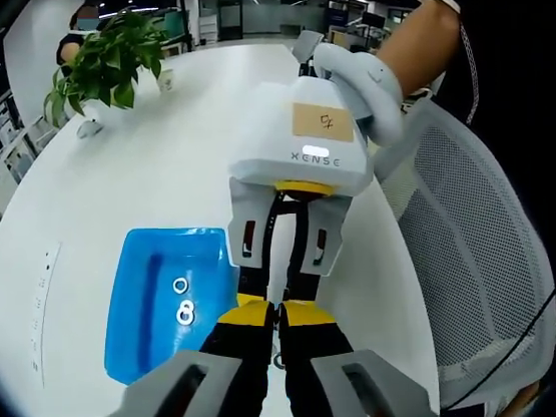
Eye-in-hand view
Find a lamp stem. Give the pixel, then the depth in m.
not visible

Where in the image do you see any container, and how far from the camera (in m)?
(140, 306), 0.18 metres

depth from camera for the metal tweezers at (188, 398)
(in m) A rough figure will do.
not visible

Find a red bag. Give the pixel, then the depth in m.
not in view

